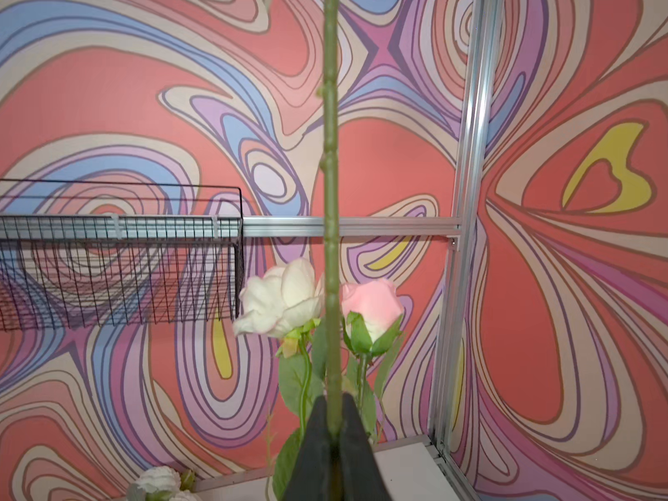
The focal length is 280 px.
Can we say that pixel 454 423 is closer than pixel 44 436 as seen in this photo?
No

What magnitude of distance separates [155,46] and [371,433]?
0.553 meters

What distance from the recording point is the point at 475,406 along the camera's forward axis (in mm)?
558

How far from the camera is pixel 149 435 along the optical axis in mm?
505

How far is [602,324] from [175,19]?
70.1 centimetres

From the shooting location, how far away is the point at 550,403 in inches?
16.15

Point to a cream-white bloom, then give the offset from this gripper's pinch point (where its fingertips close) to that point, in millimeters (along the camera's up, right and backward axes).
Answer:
(279, 299), offset (13, -42, -132)

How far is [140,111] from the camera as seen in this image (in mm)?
426

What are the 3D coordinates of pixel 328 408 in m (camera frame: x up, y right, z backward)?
(-0.043, -0.002, -0.081)

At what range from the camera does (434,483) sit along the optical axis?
53.0cm

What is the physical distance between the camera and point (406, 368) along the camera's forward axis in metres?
0.619

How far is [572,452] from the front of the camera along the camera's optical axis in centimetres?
38.2

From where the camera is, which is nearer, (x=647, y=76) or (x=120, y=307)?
(x=647, y=76)

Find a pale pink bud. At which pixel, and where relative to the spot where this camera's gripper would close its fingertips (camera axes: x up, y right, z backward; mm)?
[372, 304], offset (11, 32, -126)

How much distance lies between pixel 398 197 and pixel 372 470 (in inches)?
20.22

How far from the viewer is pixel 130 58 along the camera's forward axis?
412 mm

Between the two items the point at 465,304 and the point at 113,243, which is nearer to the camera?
the point at 113,243

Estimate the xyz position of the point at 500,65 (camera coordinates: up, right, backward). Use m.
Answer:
(0.297, 0.286, -0.485)

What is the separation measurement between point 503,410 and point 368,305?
17.33 inches
